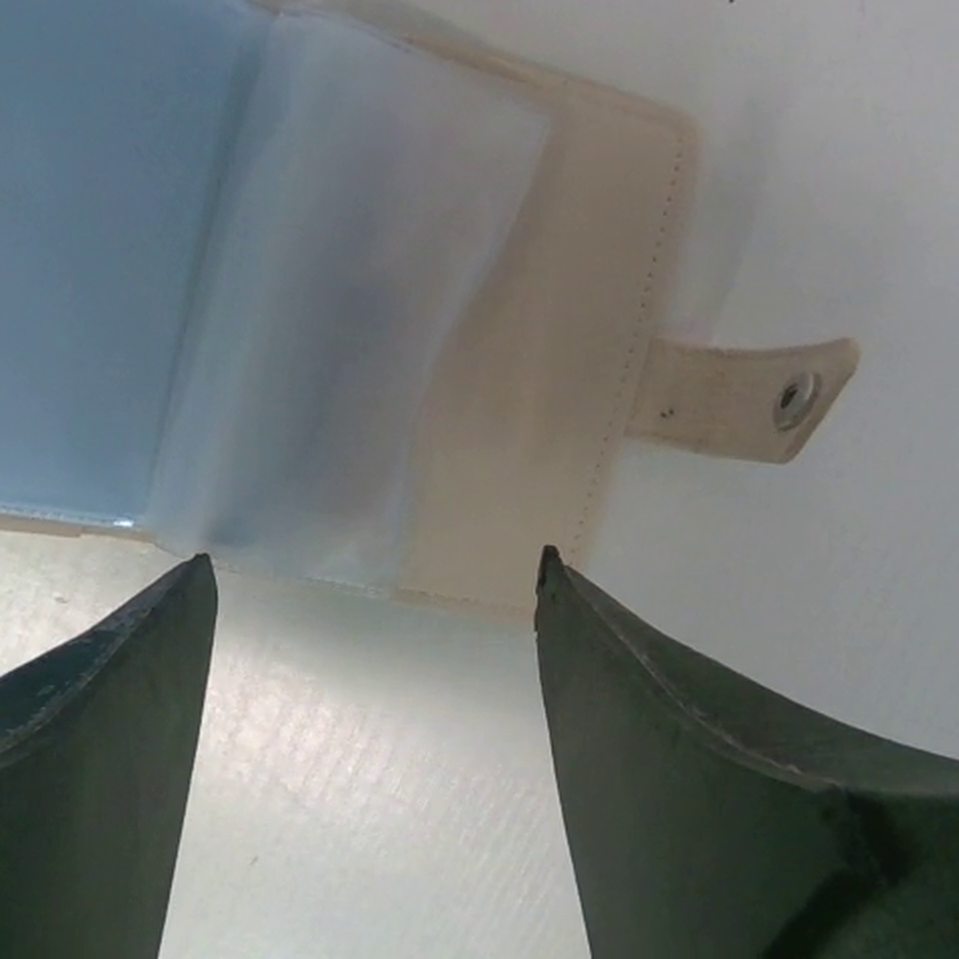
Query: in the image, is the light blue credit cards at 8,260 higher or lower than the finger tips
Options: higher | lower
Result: higher
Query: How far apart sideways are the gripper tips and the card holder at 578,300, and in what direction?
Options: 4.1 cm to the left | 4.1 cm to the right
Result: 4.1 cm to the right
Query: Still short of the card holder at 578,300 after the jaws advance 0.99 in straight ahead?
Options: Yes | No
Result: Yes
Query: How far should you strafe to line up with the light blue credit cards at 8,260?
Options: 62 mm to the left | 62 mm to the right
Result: 62 mm to the left
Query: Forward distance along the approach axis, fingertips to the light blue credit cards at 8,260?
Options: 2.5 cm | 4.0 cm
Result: 4.0 cm
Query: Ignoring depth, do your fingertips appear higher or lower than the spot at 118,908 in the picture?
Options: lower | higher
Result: higher
